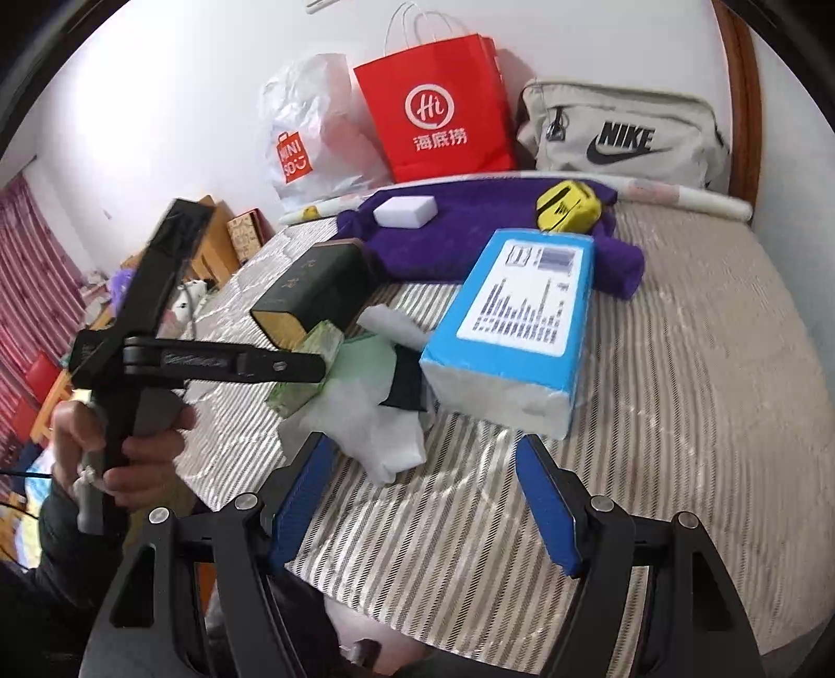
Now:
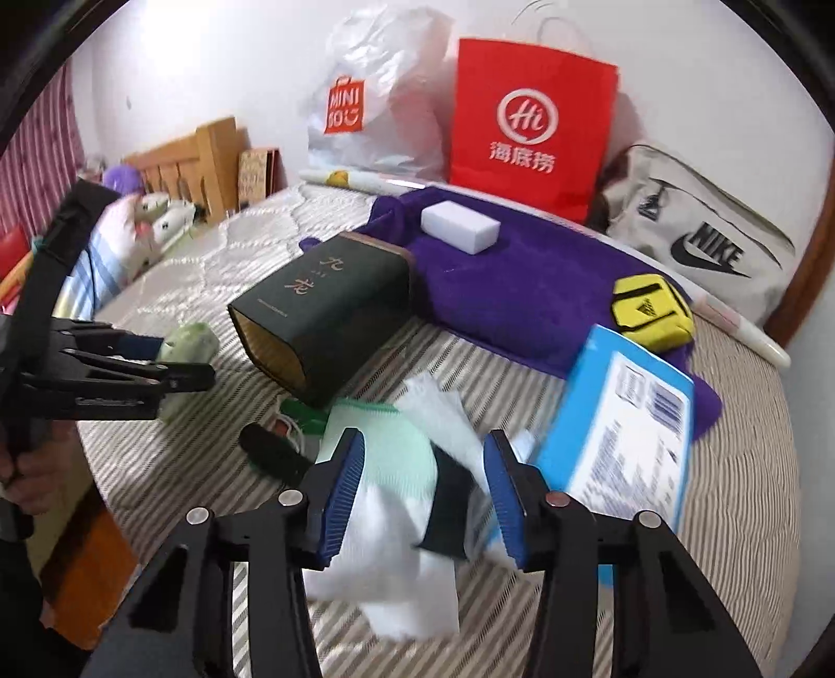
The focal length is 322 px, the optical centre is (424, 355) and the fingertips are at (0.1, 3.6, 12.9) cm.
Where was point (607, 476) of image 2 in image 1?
[495, 310]
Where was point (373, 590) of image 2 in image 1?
[360, 439]
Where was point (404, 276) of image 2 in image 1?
[359, 255]
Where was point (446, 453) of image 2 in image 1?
[401, 346]
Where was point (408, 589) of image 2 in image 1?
[385, 432]
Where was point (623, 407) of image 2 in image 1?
[511, 269]
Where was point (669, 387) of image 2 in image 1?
[561, 247]
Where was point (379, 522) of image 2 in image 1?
[361, 401]
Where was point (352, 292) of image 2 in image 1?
[325, 275]
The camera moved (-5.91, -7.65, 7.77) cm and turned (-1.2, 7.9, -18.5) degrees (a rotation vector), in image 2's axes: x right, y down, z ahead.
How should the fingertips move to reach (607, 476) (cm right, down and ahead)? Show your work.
In image 1: (495, 310)
Lens distortion: too large to triangulate
Depth ≈ 12.3 cm
Right of the camera ≈ 8.4 cm
Down from the camera ≈ 5.6 cm
From the fingertips = (right, down, depth) - fingertips = (8.4, 5.6, 12.3) - (0.1, 3.6, 12.9) = (8.3, 2.0, -0.6) cm
Between the fingers? no
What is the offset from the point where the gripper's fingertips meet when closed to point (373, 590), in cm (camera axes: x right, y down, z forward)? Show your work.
In image 1: (360, 439)
Lens distortion: too large to triangulate
Depth ≈ 11.7 cm
Right of the camera ≈ -2.3 cm
Down from the camera ≈ 10.8 cm
From the fingertips = (right, down, depth) - fingertips = (-2.3, 10.8, 11.7) - (0.1, 3.6, 12.9) = (-2.4, 7.2, -1.2) cm
Between the fingers? no
